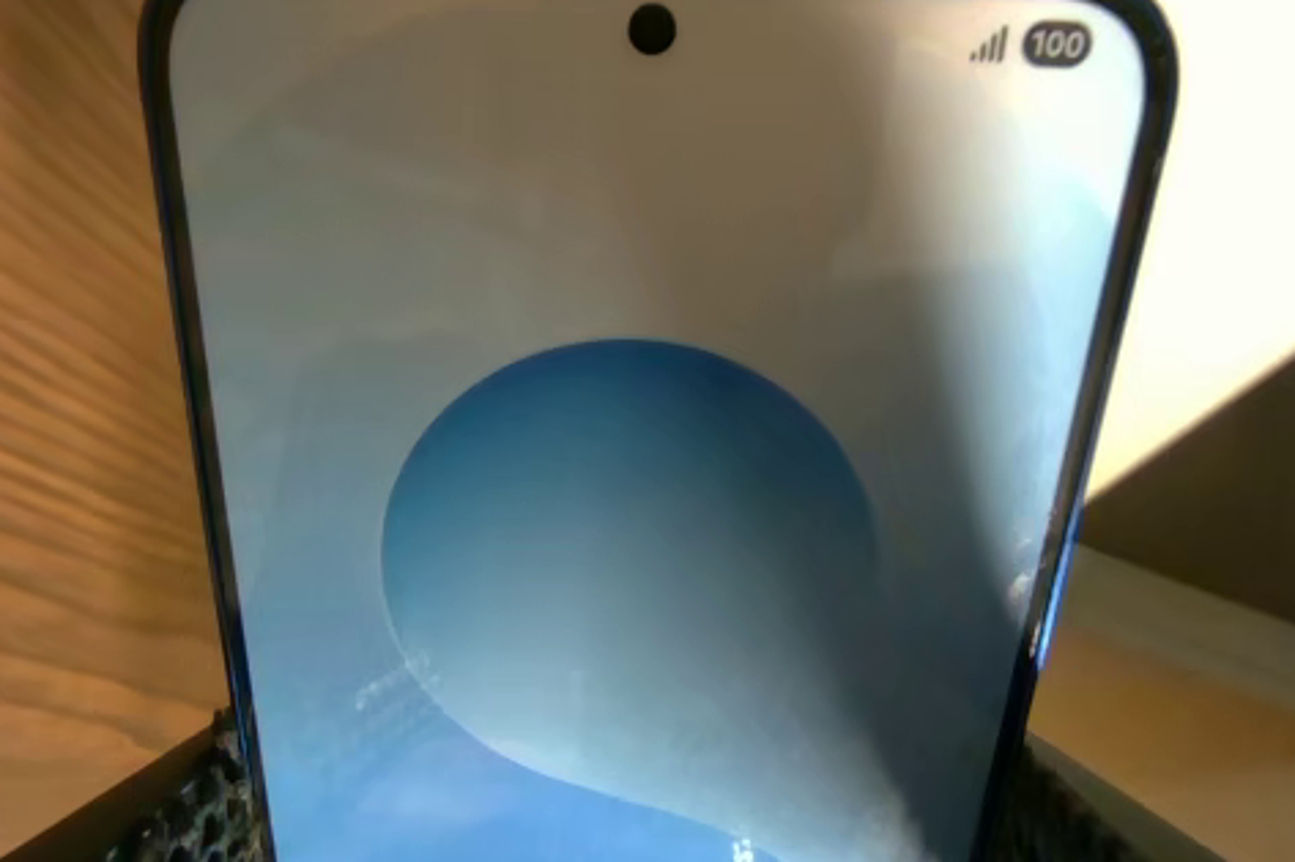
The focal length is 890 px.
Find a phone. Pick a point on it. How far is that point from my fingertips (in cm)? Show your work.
Where the fingertips would meet: pixel (617, 778), depth ≈ 9.5 cm
Phone: pixel (652, 244), depth ≈ 7.0 cm
Forward = object depth - fingertip depth = 7.0 - 9.5 = -2.5 cm
Right of the fingertips ≈ 0.3 cm
Down from the fingertips ≈ -5.1 cm
Total distance = sqrt(forward^2 + right^2 + down^2) = sqrt((-2.5)^2 + 0.3^2 + (-5.1)^2) = 5.7 cm
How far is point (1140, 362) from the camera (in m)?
0.436
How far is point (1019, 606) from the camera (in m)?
0.079
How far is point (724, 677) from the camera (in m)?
0.083
